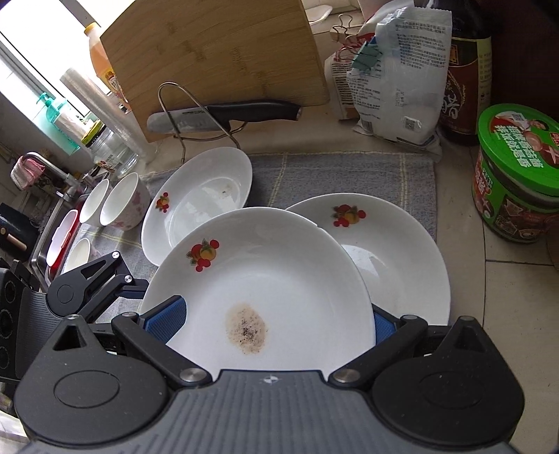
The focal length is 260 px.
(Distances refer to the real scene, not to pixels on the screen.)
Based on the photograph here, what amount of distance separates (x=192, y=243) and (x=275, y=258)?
0.204 ft

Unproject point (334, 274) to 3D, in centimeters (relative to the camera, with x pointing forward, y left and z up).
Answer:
(13.3, -3.3, -1.8)

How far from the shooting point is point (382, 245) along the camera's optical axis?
0.196 meters

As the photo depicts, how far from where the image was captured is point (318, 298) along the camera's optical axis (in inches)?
5.67

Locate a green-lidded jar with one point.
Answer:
(517,175)

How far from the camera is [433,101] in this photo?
180 mm

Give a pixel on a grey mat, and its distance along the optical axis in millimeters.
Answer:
(349,175), 262 millimeters

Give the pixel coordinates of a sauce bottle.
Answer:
[468, 69]

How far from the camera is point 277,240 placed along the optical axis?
16.0 cm

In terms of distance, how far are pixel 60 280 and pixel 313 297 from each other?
0.705 feet

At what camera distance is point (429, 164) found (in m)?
0.213

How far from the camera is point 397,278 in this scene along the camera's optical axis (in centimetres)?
18.2

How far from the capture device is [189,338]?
0.558 ft

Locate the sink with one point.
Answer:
(41, 244)

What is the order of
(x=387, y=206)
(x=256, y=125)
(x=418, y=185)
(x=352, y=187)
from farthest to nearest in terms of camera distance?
(x=256, y=125)
(x=352, y=187)
(x=418, y=185)
(x=387, y=206)

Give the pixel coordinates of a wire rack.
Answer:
(218, 124)

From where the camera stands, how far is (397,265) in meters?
0.184

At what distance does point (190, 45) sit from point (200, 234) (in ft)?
0.891

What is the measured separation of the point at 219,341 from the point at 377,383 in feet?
0.440

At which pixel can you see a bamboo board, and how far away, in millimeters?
[216,52], 260 millimeters

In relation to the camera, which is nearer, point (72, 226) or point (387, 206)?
point (387, 206)

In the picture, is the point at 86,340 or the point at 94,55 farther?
the point at 94,55

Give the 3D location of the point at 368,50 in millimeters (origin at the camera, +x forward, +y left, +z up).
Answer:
(183, -90, 174)
